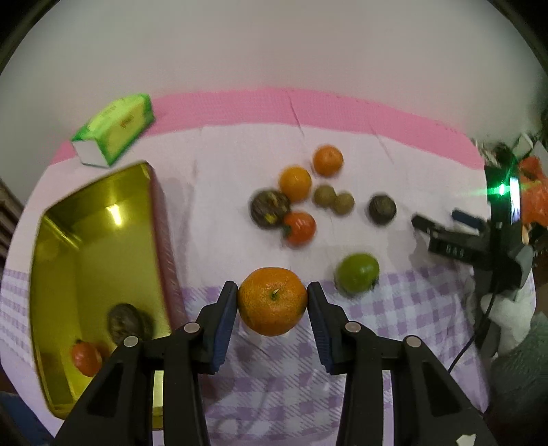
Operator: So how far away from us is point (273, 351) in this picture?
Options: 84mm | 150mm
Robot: 150mm
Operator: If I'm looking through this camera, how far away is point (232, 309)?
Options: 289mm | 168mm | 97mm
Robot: 97mm
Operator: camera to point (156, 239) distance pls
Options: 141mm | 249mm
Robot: 141mm
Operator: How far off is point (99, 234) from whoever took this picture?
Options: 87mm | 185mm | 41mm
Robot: 185mm
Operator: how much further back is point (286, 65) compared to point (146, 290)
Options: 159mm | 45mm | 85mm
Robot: 159mm
